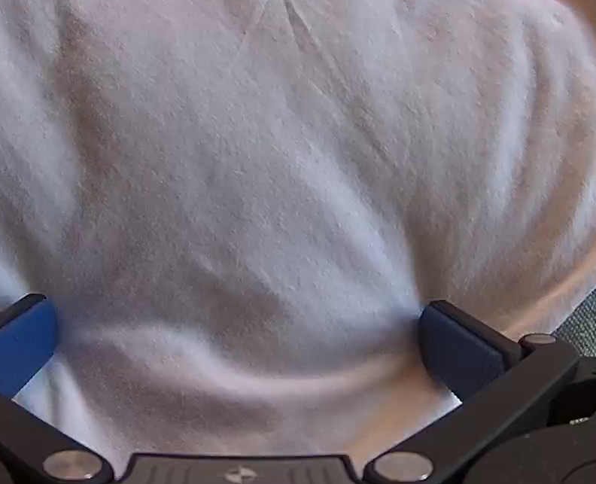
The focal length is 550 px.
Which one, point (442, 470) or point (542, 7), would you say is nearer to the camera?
point (442, 470)

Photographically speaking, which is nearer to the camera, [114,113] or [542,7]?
[114,113]

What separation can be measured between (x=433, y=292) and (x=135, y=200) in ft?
0.27

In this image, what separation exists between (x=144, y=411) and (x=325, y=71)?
0.11 metres

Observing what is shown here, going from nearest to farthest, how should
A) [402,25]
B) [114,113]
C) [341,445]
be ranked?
[341,445]
[114,113]
[402,25]

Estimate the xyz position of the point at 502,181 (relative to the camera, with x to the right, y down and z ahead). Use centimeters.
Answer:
(6.1, -1.7, 15.9)

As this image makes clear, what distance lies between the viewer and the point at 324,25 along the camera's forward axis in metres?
0.17

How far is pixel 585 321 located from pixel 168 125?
0.14 metres

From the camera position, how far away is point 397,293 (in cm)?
14.6

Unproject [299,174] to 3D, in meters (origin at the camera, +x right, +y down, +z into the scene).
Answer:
(0.000, -0.018, 0.153)

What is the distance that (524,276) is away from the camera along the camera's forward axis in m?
0.15

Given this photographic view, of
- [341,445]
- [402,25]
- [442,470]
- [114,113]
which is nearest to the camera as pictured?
[442,470]

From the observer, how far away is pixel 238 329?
139mm

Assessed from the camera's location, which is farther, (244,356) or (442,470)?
(244,356)

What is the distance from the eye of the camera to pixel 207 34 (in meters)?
0.16

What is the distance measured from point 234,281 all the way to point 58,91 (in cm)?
7.8

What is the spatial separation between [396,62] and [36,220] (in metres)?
0.12

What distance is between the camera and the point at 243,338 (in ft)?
0.45

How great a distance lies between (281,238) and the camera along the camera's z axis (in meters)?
0.15

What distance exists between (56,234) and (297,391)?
0.07 m

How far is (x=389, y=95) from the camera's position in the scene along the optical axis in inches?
6.47

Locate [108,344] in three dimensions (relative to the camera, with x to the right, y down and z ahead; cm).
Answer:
(-4.7, 2.6, 13.4)

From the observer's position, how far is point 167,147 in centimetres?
15.0
